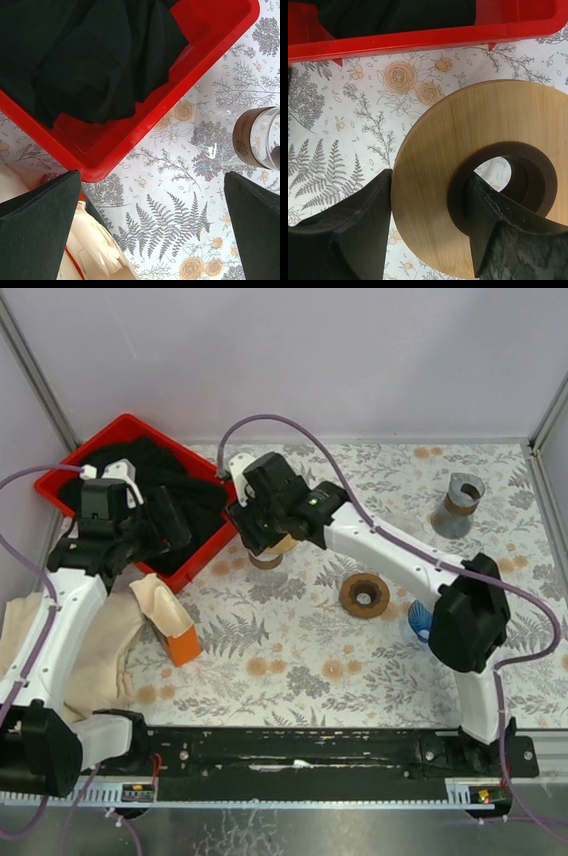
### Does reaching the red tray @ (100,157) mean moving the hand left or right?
Left

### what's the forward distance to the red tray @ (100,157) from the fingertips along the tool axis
3.0 inches

